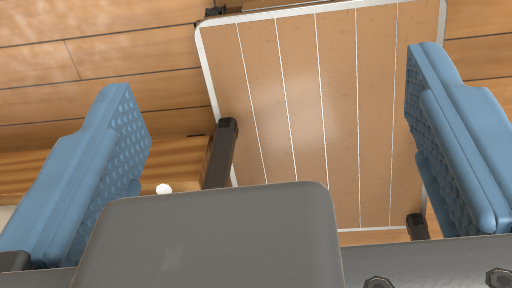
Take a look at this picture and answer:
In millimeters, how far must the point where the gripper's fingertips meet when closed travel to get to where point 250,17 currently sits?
888

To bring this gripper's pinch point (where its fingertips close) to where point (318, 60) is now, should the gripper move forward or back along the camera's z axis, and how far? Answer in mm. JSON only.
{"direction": "forward", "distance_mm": 898}

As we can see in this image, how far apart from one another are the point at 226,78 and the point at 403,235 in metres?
0.942

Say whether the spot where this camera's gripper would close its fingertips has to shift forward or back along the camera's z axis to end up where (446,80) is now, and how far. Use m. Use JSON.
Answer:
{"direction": "back", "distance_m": 0.035}

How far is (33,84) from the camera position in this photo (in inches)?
52.00

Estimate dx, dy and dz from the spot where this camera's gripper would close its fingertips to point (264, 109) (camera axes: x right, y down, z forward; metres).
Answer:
(0.018, -0.074, 0.993)

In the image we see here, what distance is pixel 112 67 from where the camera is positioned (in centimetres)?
126.6

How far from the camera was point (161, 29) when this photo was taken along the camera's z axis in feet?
3.884

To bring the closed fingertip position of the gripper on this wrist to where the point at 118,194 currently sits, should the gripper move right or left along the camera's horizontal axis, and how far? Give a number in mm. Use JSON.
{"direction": "left", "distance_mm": 47}

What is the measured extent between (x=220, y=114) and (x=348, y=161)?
0.383 metres

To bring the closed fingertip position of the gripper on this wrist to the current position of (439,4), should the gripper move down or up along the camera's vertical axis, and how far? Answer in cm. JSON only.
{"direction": "up", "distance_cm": 28.6}

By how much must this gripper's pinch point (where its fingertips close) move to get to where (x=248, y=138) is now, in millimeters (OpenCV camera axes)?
(-25, 2, 1054)

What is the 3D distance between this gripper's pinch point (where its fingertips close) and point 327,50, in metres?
0.917

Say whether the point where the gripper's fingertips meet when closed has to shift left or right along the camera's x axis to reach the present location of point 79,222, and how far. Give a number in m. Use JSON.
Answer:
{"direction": "left", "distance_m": 0.048}

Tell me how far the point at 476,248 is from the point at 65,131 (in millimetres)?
1504

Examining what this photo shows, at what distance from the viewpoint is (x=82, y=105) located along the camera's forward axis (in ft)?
4.447

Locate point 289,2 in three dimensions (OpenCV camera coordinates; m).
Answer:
(0.077, -0.326, 1.010)

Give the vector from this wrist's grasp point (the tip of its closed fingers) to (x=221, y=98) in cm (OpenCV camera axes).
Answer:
(-9.4, -10.1, 98.1)

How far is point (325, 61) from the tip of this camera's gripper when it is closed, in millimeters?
929

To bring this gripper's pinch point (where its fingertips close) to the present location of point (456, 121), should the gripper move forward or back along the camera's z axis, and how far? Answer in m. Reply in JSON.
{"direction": "back", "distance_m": 0.049}
